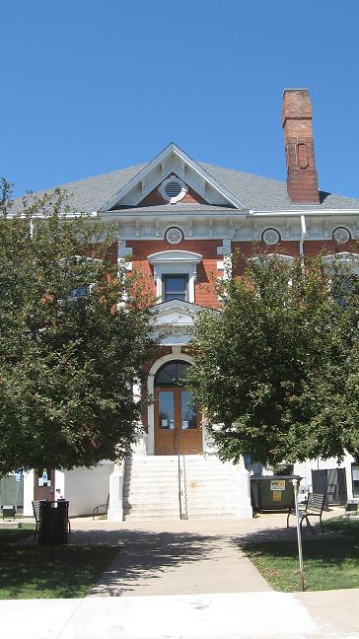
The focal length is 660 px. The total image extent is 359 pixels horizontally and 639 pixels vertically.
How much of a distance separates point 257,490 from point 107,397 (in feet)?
27.3

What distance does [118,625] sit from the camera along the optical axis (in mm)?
7219

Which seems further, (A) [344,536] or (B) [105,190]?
(B) [105,190]

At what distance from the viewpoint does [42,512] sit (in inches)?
550

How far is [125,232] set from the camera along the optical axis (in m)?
22.4

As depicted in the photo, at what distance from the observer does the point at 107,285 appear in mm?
11797

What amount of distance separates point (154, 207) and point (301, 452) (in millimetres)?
13790

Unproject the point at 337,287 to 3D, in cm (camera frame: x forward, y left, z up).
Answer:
(1182, -283, 57)

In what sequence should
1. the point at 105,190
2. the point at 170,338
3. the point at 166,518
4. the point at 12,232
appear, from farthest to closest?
the point at 105,190
the point at 170,338
the point at 166,518
the point at 12,232

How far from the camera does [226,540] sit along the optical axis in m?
13.7

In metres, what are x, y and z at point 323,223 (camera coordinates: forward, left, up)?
(22.75, -4.95, 3.31)

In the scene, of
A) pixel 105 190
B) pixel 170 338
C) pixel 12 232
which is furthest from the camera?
pixel 105 190

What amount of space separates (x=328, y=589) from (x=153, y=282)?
1424cm

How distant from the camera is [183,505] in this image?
17.5 meters

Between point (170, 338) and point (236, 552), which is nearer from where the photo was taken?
point (236, 552)

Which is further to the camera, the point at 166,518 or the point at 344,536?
the point at 166,518

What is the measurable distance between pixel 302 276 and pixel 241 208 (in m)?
10.6

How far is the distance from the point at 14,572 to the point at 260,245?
48.5 feet

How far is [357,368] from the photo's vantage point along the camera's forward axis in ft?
34.2

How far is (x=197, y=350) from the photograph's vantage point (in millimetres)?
12000

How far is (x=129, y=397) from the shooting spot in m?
12.2

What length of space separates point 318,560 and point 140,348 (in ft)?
15.5

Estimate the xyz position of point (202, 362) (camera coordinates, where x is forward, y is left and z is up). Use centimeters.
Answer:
(1162, -41, -76)
